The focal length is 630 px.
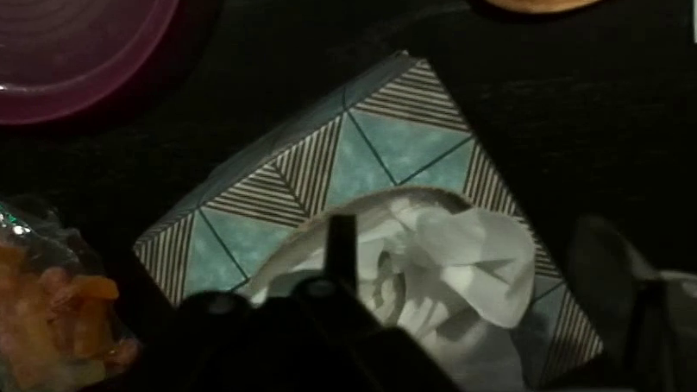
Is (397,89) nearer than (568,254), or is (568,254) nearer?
(397,89)

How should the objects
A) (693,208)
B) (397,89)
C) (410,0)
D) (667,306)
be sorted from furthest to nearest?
(693,208), (410,0), (397,89), (667,306)

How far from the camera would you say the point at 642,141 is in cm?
31.6

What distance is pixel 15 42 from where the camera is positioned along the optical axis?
0.311 meters

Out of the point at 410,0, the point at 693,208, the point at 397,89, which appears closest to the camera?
the point at 397,89

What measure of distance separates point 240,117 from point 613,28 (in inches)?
7.37

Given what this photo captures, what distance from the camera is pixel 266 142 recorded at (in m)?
0.248

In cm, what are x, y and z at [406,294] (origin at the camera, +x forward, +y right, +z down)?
(18.4, 1.7, 2.8)

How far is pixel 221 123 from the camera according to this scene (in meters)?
0.321

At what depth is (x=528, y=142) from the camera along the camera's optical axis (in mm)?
318

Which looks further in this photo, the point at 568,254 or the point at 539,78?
the point at 568,254

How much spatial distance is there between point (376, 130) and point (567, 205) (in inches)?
6.82

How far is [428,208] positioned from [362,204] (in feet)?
0.065

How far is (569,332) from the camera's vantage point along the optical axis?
8.08 inches

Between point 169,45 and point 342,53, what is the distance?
0.273 feet

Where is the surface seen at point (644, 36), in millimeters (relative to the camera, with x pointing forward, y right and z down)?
(304, 142, -77)

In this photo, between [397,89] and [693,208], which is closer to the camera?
[397,89]

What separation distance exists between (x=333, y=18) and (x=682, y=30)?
16.7 centimetres

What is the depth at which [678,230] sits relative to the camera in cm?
32.7

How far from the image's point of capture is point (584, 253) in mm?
160

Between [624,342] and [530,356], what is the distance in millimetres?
73

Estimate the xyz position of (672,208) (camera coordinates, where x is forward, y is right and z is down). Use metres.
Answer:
(0.324, 0.165, 0.006)

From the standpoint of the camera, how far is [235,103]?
31.8 cm
